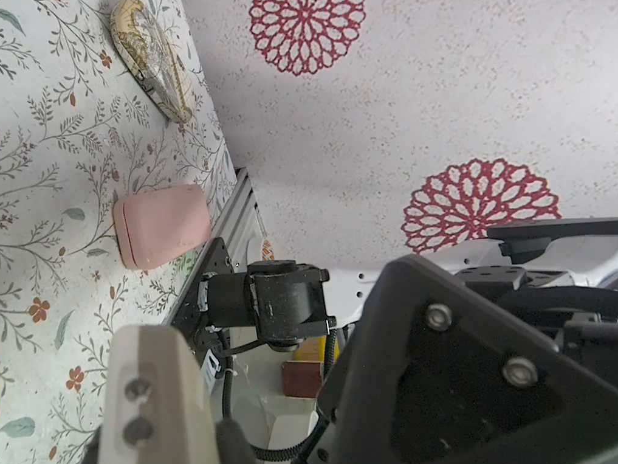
### closer one? pixel (146, 208) / pixel (164, 23)
pixel (146, 208)

### What depth does the camera see pixel (273, 295) at? Measure in metres. Number only.
0.461

### If I drew a straight line from pixel (273, 295) to pixel (450, 312), how long would it be? Measure in metres. Number only.
0.332

